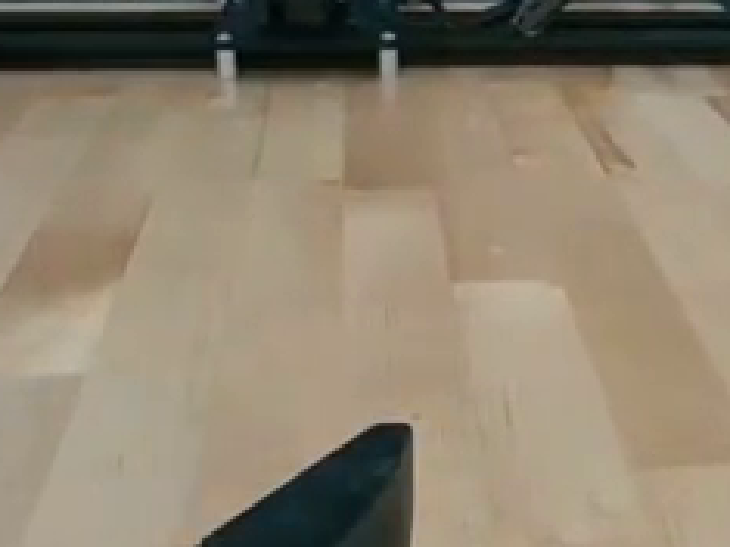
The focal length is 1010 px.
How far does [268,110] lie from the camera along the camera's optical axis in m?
0.638

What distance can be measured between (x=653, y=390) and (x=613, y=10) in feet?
1.469

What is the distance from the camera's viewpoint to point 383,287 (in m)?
0.439

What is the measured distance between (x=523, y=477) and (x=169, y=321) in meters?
0.167

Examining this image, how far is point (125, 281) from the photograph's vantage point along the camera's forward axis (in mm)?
450

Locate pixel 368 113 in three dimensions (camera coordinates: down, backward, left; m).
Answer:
(-0.098, -0.630, -0.004)

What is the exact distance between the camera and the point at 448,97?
25.68 inches

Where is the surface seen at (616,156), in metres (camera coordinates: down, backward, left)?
(-0.066, -0.562, -0.144)

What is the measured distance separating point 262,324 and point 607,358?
0.454ft

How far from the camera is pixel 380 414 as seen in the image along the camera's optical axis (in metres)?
0.358

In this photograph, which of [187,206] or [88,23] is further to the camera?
[88,23]

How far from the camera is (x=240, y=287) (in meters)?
0.444

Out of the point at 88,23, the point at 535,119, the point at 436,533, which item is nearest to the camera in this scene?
the point at 436,533

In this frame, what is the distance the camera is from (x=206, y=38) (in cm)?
71.6

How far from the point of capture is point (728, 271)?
44.0cm

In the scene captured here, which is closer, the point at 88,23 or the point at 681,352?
the point at 681,352

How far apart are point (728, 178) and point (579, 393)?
22.9 cm

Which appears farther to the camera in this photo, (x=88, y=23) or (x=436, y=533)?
(x=88, y=23)

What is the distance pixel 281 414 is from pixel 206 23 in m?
0.444

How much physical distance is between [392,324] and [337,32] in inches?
13.48

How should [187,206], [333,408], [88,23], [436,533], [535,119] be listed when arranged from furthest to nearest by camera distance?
[88,23] → [535,119] → [187,206] → [333,408] → [436,533]

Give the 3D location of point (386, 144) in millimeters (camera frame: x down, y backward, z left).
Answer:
(-73, -583, -14)

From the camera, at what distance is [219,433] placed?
0.353m
